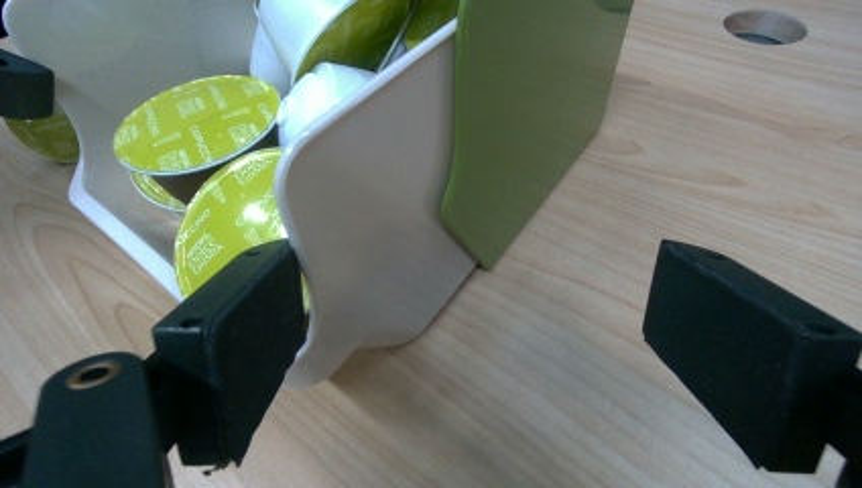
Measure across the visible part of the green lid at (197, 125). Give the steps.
Actual size ≈ 4.8 cm
Endpoints: (117, 152), (279, 98)
Size in pixels = sqrt((279 - 117)^2 + (152 - 98)^2) = 171 px
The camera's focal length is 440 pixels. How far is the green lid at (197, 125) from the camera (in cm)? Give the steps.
Depth = focal length * actual size / size in pixels = 440 * 4.8 / 171 = 12.4 cm
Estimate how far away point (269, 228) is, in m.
0.106
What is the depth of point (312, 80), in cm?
12.5
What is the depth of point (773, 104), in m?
0.252
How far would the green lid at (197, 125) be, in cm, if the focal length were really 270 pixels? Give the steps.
Depth = focal length * actual size / size in pixels = 270 * 4.8 / 171 = 7.6 cm
